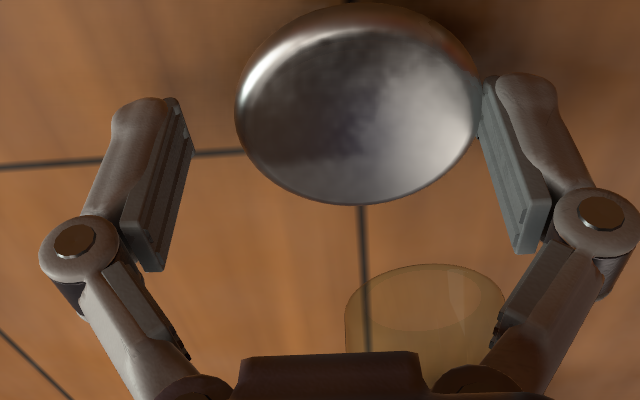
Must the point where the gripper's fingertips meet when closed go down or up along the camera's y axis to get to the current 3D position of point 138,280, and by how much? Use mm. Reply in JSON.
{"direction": "down", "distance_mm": 29}

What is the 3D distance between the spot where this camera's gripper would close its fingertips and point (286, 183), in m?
0.02

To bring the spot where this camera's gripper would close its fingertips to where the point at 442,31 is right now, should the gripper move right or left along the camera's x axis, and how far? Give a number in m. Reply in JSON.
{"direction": "right", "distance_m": 0.020}

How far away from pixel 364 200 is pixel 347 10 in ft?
0.16

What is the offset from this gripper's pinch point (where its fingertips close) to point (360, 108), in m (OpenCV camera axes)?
(0.006, -0.002, -0.006)

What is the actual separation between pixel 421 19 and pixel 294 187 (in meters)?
0.05

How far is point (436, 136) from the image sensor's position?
0.392 ft

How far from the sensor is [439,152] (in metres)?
0.12

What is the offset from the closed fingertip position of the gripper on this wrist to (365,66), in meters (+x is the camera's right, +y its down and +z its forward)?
(0.006, -0.009, -0.013)

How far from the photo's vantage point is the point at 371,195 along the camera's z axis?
0.437ft

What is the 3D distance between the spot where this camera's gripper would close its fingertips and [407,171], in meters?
0.02

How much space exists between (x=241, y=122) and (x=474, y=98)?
47 millimetres

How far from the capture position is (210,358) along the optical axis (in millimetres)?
236

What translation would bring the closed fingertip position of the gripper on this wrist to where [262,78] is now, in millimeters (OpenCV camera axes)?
(-13, -7, -11)

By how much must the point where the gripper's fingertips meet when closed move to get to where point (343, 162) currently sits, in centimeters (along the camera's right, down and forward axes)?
(0.3, 0.8, 0.6)

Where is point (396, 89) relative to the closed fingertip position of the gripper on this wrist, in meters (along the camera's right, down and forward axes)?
(0.012, -0.006, -0.009)

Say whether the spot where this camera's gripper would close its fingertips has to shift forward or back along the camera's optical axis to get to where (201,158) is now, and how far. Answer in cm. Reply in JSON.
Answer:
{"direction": "forward", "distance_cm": 3.0}

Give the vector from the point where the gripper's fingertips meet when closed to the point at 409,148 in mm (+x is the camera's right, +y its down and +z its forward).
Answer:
(17, 5, 3)

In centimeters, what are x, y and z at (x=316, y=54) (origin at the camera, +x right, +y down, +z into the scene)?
(-0.1, -2.7, 10.4)

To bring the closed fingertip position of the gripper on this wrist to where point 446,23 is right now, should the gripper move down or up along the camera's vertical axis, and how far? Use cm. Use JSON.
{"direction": "up", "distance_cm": 2.1}
